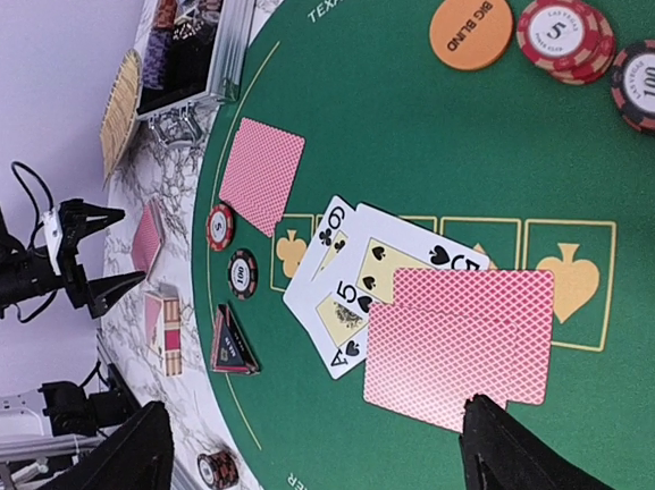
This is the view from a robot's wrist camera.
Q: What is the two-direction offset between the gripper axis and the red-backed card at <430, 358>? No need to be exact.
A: Right: 6 cm, down: 6 cm.
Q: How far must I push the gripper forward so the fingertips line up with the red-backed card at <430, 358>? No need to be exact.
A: About 8 cm.
